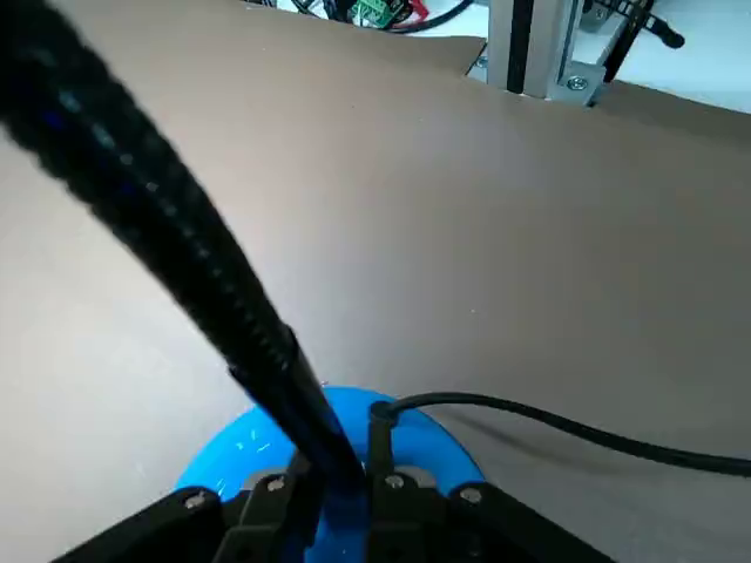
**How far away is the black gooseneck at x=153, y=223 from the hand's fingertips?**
The gap from the gripper tips to the black gooseneck at x=153, y=223 is around 12.6 centimetres.

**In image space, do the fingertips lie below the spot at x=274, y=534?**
No.

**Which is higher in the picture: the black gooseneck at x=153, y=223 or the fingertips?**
The black gooseneck at x=153, y=223 is higher in the picture.

